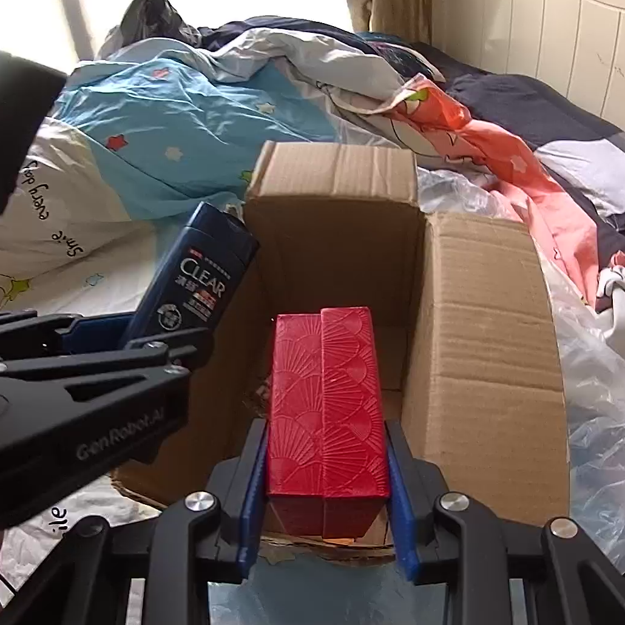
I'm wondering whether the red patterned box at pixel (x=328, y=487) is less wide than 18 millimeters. No
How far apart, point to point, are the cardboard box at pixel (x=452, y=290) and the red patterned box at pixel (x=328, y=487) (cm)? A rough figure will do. 16 centimeters
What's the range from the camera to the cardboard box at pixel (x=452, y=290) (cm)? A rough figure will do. 22 centimeters
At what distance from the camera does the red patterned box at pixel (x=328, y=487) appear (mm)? 94 millimeters
